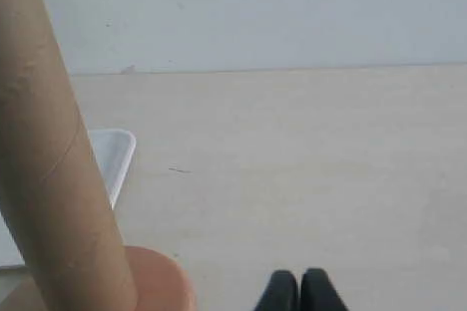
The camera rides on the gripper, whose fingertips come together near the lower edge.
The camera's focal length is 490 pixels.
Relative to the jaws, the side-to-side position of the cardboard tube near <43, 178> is twelve centimetres to the left.
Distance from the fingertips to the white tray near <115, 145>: forty-three centimetres.
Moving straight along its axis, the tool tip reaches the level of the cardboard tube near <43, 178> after twelve centimetres.
